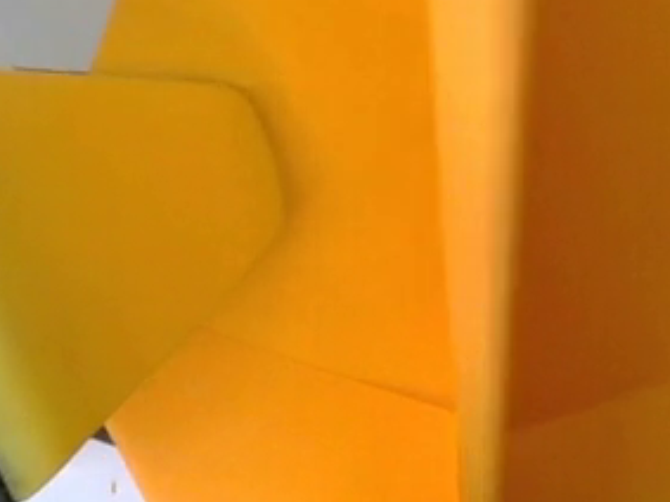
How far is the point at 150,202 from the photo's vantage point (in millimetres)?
87

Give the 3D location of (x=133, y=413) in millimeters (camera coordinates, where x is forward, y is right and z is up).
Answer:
(152, -32, -26)

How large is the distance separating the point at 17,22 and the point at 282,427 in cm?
8.9

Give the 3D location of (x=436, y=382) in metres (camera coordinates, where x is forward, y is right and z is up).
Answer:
(0.117, 0.013, -0.017)

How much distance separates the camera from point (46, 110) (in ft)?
0.260

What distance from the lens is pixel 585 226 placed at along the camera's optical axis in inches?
3.95

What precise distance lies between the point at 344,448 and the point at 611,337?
0.142 feet

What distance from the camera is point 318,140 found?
0.123 m

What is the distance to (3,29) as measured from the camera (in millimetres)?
175

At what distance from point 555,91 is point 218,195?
0.125ft

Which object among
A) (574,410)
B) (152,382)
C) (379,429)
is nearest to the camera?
(574,410)

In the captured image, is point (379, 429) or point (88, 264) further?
point (379, 429)

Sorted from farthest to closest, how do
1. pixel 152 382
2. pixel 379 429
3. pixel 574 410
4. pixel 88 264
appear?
pixel 152 382
pixel 379 429
pixel 574 410
pixel 88 264

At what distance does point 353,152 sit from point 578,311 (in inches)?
1.43

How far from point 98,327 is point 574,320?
50mm

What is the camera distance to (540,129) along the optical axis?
0.103 metres

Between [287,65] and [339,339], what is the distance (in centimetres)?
3.7

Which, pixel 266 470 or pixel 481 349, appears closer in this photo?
pixel 481 349

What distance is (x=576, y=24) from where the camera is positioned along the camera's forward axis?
10.0 cm

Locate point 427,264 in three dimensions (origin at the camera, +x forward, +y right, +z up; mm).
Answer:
(116, 12, -2)

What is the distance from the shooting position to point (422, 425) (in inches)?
4.66

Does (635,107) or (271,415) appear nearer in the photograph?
(635,107)

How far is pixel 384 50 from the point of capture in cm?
11.7
